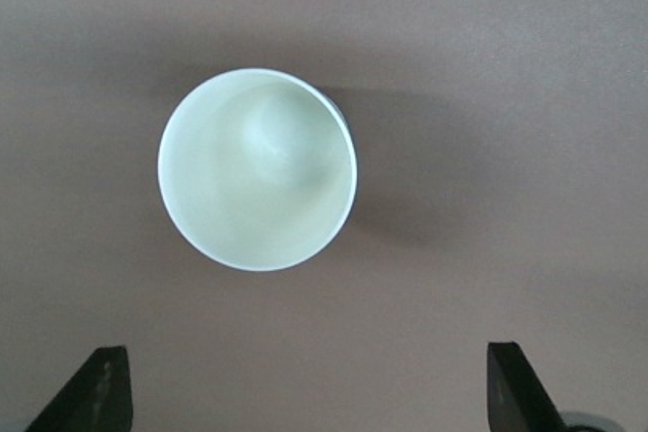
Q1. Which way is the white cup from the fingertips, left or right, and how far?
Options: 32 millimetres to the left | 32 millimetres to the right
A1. 32 millimetres to the left

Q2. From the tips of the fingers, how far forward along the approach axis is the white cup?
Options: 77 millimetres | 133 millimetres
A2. 133 millimetres

